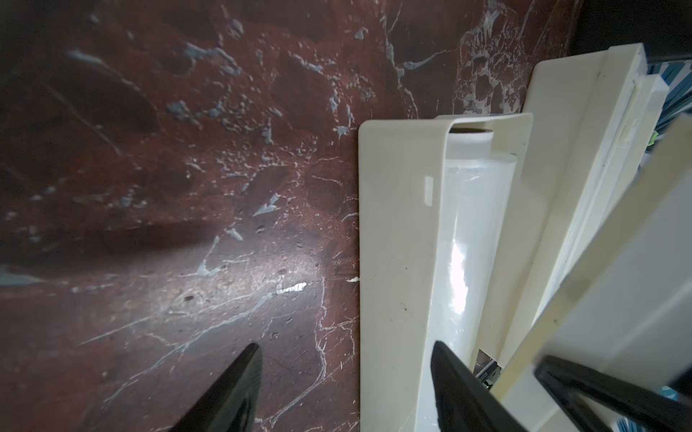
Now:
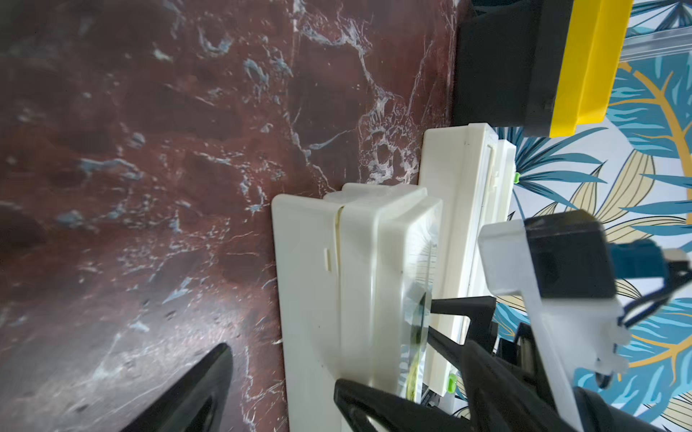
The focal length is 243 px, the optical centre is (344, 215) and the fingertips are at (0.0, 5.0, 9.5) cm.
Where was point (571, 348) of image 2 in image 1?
out of view
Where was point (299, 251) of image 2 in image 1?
[389, 180]
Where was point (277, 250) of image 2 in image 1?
[360, 183]
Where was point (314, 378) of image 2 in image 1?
[394, 320]
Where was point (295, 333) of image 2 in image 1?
[372, 272]
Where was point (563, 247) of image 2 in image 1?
out of view
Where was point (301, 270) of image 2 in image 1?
[388, 203]
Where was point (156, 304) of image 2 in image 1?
[248, 215]
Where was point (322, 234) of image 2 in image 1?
[426, 159]
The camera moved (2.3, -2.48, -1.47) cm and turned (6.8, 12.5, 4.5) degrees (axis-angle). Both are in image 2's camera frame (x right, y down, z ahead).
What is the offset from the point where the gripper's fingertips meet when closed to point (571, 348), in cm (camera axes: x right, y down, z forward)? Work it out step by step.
Same point in image 1: out of view, so can't triangulate
Estimated depth ≈ 11.4 cm
Right of the camera ≈ 10.7 cm
Down from the camera ≈ 5.9 cm
From the fingertips = (right, down, depth) - fingertips = (10.7, 5.9, 11.4) - (0.0, 5.0, 9.5) = (10.7, 0.9, 1.9) cm
Between the fingers? no
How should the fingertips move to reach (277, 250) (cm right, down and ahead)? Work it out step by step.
Same point in image 1: (360, 183)
Lens distortion: small, but non-square pixels can throw off triangulation
Estimated depth ≈ 17.0 cm
Right of the camera = (x - centre x) · depth / focal length = (277 - 344) · 17.0 / 243 = -4.7 cm
Down from the camera = (y - centre y) · depth / focal length = (250 - 215) · 17.0 / 243 = 2.4 cm
From the fingertips = (right, down, depth) - fingertips = (-4.7, 2.4, 17.0) - (0.0, 5.0, 9.5) = (-4.7, -2.6, 7.5) cm
Between the fingers? no
